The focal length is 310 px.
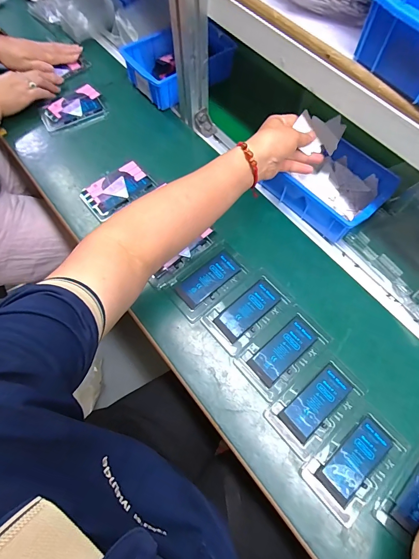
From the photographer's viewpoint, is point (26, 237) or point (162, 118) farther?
point (26, 237)

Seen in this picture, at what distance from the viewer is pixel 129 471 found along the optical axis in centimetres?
25.9

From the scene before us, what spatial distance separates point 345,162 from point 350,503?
49.8 cm

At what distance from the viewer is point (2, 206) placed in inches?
27.68

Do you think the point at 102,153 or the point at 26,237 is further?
the point at 26,237

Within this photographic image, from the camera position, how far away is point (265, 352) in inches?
17.26

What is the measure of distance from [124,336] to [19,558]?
0.969m

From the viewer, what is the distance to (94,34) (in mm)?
736

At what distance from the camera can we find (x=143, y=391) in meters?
0.616

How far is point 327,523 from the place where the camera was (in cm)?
36.4

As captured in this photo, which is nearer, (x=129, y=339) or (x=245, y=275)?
(x=245, y=275)

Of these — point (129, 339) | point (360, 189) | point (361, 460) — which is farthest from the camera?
point (129, 339)

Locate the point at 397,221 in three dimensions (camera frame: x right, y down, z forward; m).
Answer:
(0.303, -0.093, 0.506)

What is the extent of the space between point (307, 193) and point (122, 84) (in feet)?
1.504

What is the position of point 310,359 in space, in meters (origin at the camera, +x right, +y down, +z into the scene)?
(0.139, 0.110, 0.432)

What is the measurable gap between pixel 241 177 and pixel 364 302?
0.869 feet

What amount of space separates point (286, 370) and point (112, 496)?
0.884 ft

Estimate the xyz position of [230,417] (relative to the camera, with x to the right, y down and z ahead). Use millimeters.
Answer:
(28, 181, 413)

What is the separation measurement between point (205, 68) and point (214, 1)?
9.5 cm

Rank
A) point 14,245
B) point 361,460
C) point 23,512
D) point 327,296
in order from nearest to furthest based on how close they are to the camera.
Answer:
1. point 23,512
2. point 361,460
3. point 327,296
4. point 14,245

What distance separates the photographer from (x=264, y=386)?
0.423 meters

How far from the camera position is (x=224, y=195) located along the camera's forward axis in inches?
15.93

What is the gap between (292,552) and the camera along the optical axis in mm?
470
